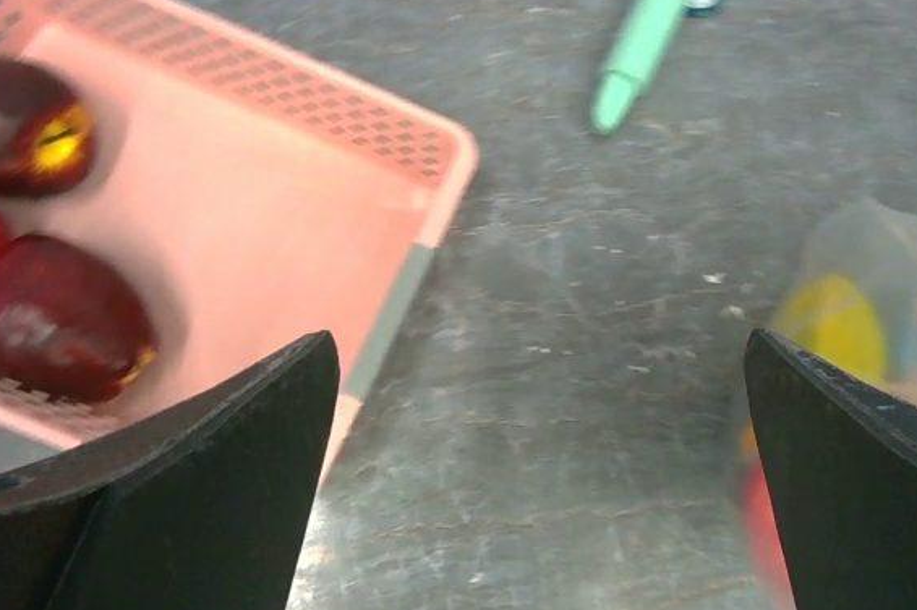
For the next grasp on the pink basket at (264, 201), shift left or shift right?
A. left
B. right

A

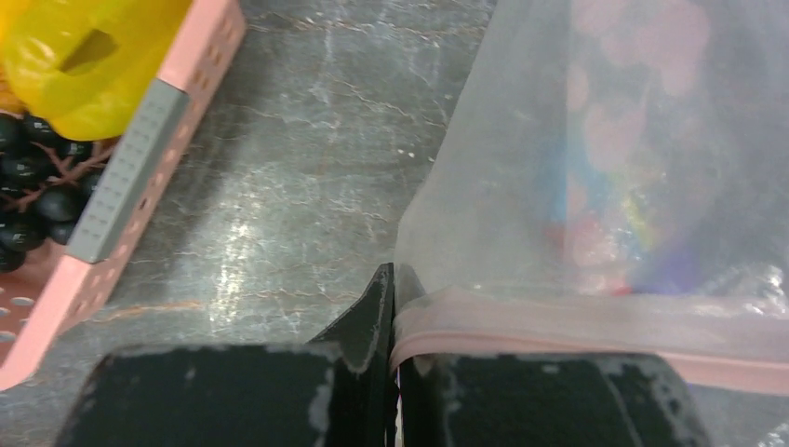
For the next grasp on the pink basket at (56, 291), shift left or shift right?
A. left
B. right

A

